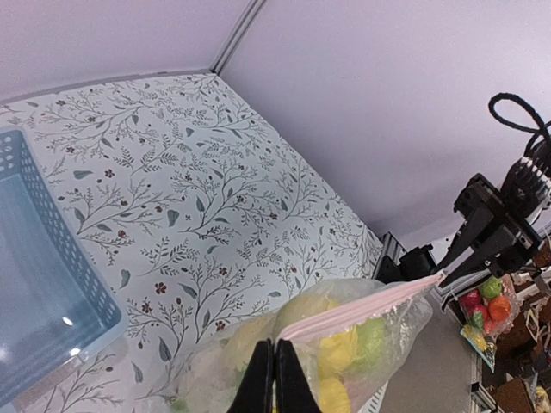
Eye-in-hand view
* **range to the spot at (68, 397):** 210 millimeters.
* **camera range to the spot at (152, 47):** 591 millimeters.
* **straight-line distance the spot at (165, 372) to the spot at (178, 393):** 30 millimeters.
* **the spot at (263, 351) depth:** 82 millimeters.
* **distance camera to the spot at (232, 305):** 407 millimeters.
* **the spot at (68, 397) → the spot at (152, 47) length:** 692 millimeters.
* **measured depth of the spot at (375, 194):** 786 millimeters.
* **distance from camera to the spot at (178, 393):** 284 millimeters.
